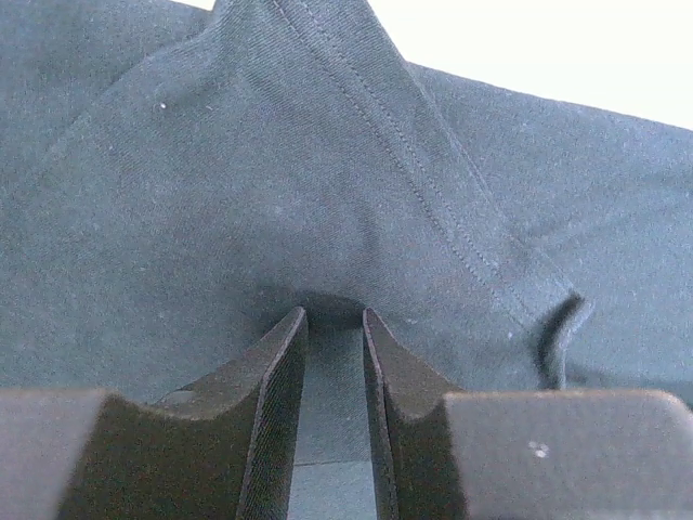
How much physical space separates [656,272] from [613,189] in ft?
0.16

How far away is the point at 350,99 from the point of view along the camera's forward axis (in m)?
0.13

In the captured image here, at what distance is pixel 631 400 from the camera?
0.03 meters

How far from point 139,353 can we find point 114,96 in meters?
0.08

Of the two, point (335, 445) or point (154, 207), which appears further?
point (335, 445)

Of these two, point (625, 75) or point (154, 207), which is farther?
point (625, 75)

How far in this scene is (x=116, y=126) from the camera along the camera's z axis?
123mm

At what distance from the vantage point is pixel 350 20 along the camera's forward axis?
12.8 centimetres

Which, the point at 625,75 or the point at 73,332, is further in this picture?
the point at 625,75

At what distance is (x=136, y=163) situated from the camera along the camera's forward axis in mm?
127

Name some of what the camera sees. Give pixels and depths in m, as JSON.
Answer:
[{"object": "black cloth", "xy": [217, 163], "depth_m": 0.132}]

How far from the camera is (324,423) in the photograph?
0.17m

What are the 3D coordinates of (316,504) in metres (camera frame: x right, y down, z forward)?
(-0.014, 0.102, 0.180)

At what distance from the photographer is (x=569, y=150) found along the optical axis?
0.15 metres

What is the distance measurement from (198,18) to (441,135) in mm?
83

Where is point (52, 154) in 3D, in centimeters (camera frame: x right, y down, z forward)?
(-8.7, -3.3, 12.3)

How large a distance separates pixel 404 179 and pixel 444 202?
17 mm

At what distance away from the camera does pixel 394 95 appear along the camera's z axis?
13.7cm
